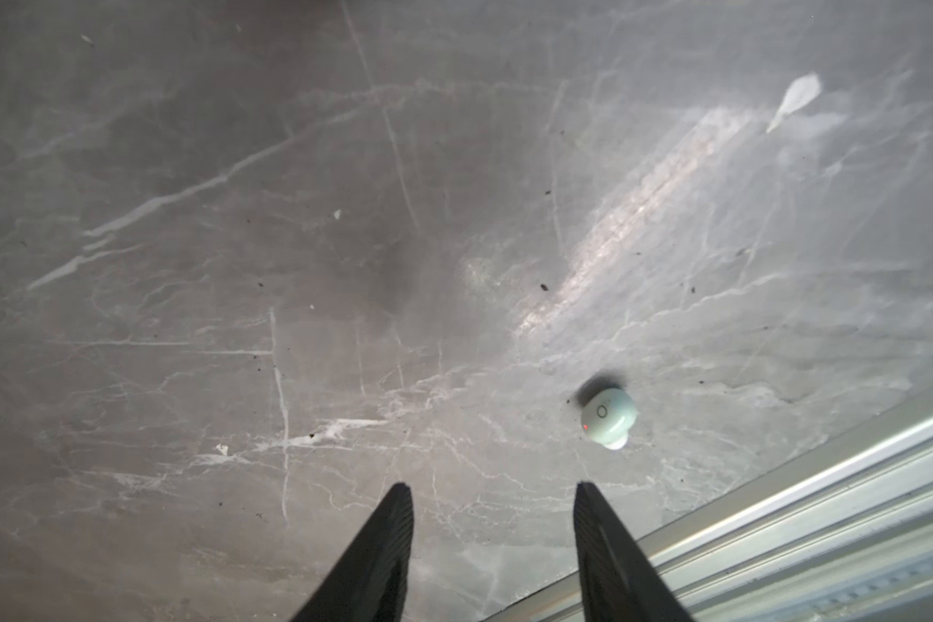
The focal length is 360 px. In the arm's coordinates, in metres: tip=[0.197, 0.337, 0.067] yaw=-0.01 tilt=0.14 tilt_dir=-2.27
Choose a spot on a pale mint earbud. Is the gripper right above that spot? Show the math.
Pale mint earbud: at (610, 411)
Spot straight below the gripper: (501, 361)
Offset right in the image ≈ 0.041 m
Offset up in the image ≈ -0.010 m
Image right, in the arm's axes = (cos(yaw), sin(yaw)) = (cos(-0.01), sin(-0.01)) = (1.000, -0.010)
Image up, in the arm's axes = (-sin(yaw), cos(yaw)) = (0.010, 1.000)
Move = offset right × image right + offset up × image up = 0.041 × (1.000, -0.010) + (-0.010) × (0.010, 1.000) = (0.041, -0.010) m
Target = tip + move = (0.197, 0.337) + (0.041, -0.010) = (0.238, 0.327) m
Distance to move = √(0.041² + (-0.010)²) = 0.042 m
Lined up (within 0.02 m)? 0.042 ≥ 0.02, so no
